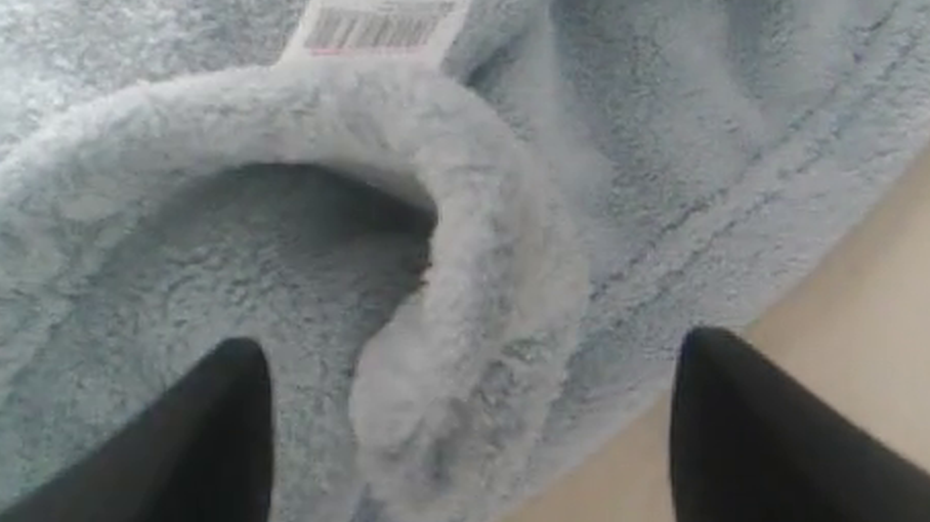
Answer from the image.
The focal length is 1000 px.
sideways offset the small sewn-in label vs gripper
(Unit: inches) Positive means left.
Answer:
+1.0
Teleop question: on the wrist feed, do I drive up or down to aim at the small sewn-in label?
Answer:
up
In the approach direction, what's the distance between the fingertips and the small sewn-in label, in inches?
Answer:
3.6
